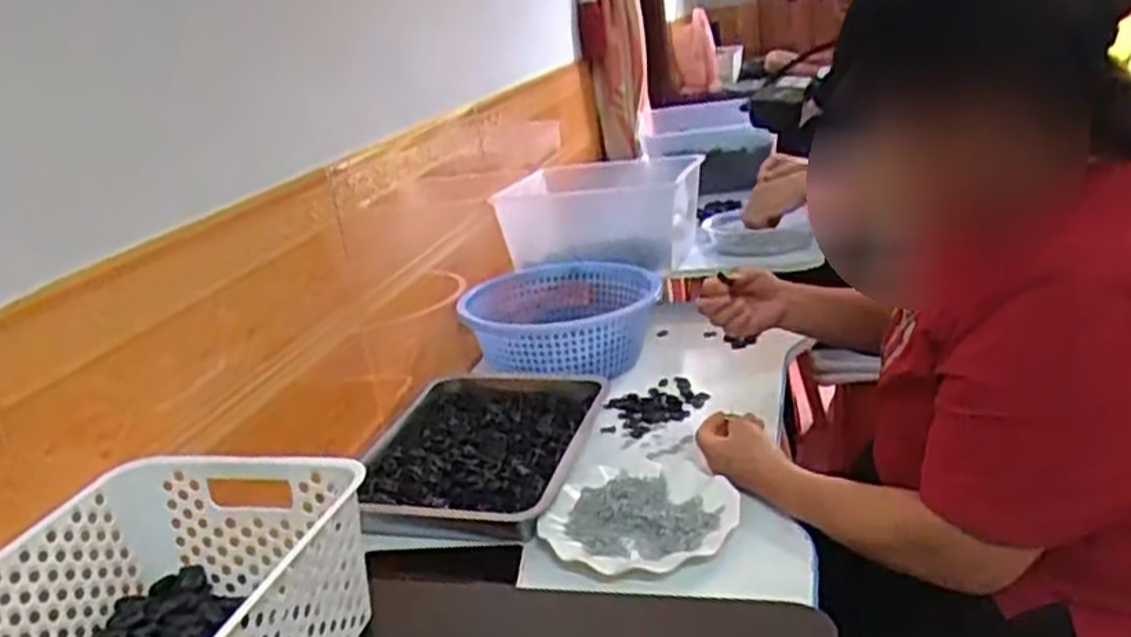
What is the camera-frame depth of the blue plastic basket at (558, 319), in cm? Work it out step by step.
Edge pixels: (455, 310), (650, 321)
Physical size across the view ≈ 27.3 cm
Apparent size = sqrt((650 - 455)^2 + (321 - 310)^2) = 195 px
Focal length ≈ 910 px
Distance from the camera = focal length * physical size / apparent size = 910 * 27.3 / 195 = 127.4 cm
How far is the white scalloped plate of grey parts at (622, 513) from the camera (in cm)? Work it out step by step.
Edge pixels: (536, 523), (740, 513)
Physical size across the view ≈ 19.5 cm
Apparent size = sqrt((740 - 536)^2 + (523 - 513)^2) = 204 px
Distance from the camera = focal length * physical size / apparent size = 910 * 19.5 / 204 = 87.0 cm
